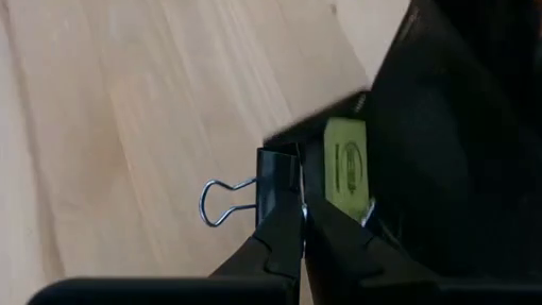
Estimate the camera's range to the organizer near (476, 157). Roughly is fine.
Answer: 4 inches
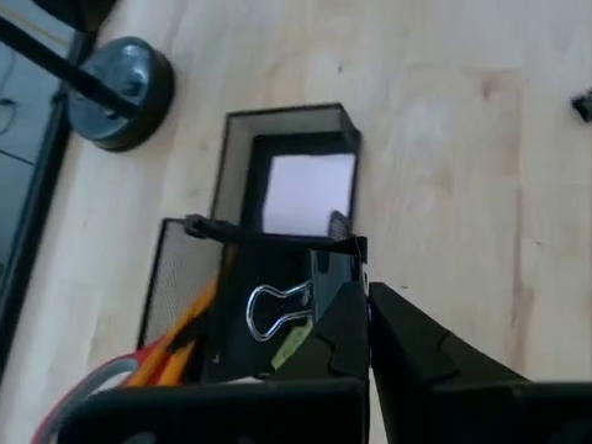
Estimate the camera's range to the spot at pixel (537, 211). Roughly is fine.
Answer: 11 inches
